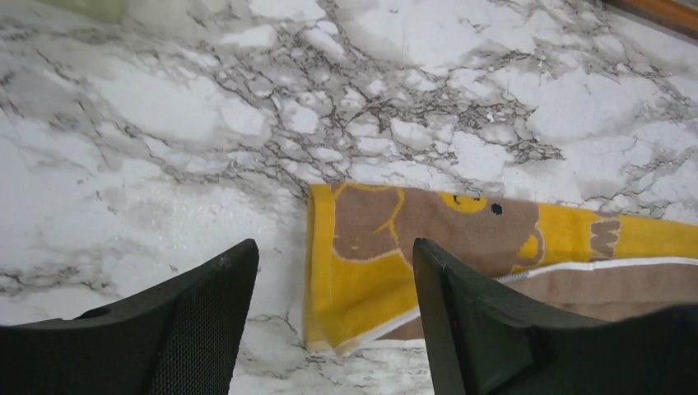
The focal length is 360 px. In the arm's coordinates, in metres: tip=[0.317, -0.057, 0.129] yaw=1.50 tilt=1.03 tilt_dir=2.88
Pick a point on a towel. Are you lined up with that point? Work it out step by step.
Towel: at (509, 236)
Going straight down, the gripper lands at: (293, 247)
Gap right in the picture ≈ 0.183 m
Gap up in the picture ≈ 0.008 m
Picture right, in the arm's axes = (cos(yaw), sin(yaw)) = (cos(1.50), sin(1.50)) = (0.071, 0.997)
Picture up, in the arm's axes = (-sin(yaw), cos(yaw)) = (-0.997, 0.071)
Move = gap right × picture right + gap up × picture up = 0.183 × (0.071, 0.997) + 0.008 × (-0.997, 0.071) = (0.005, 0.183) m
Goal = tip + move = (0.317, -0.057) + (0.005, 0.183) = (0.322, 0.126) m
Distance to move = √(0.005² + 0.183²) = 0.183 m
Lined up (within 0.02 m)? 0.183 ≥ 0.02, so no
